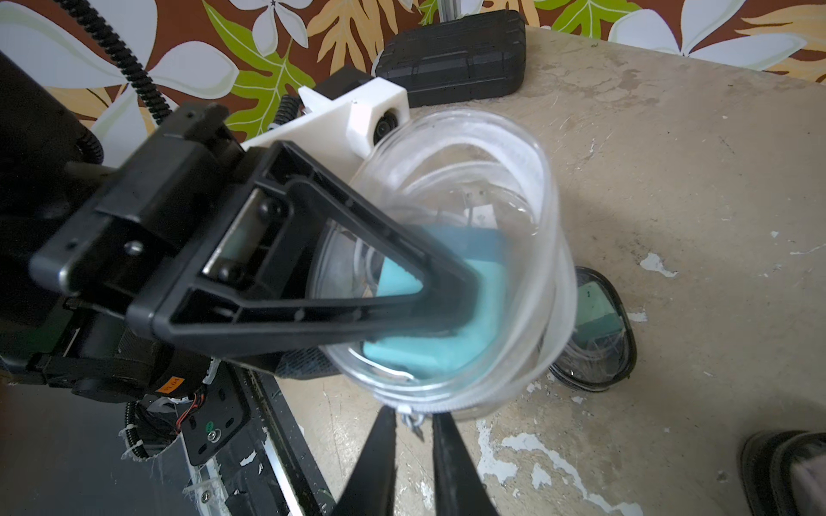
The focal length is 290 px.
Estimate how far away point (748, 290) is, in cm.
26.9
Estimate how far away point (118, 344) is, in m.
0.256
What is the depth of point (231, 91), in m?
0.493
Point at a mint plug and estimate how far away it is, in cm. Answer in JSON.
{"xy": [597, 308], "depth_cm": 26.3}
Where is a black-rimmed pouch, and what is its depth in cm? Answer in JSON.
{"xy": [621, 352], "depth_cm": 24.5}
